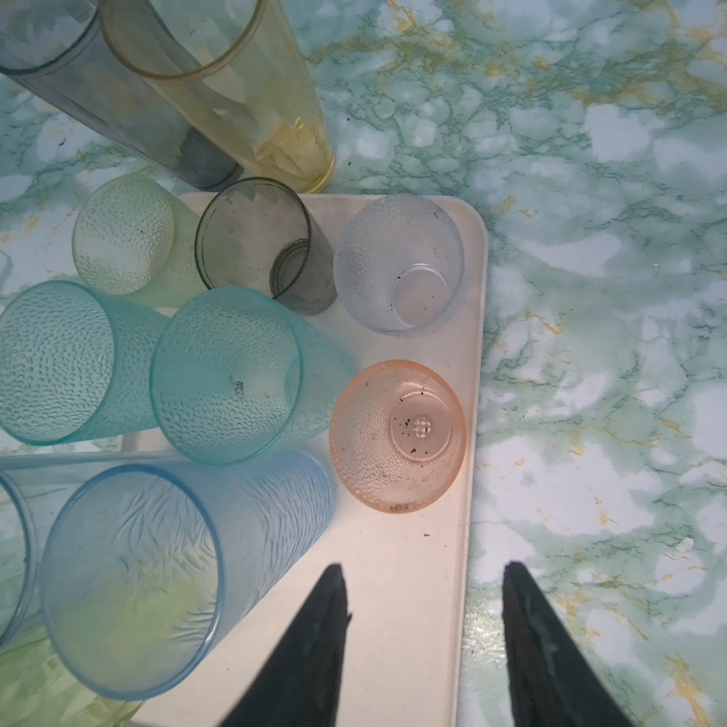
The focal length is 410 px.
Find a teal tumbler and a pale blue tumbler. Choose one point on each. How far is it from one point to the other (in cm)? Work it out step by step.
Teal tumbler: pixel (73, 339), depth: about 20.6 cm
Pale blue tumbler: pixel (169, 594), depth: about 21.0 cm
Gap in the image plane: about 13.2 cm
Depth gap = 21.0 - 20.6 = 0.4 cm
Distance = sqrt(gap in the image plane^2 + depth gap^2) = sqrt(13.2^2 + 0.4^2) = 13.2 cm
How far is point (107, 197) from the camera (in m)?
0.252
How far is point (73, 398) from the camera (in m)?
0.202
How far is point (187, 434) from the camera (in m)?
0.192
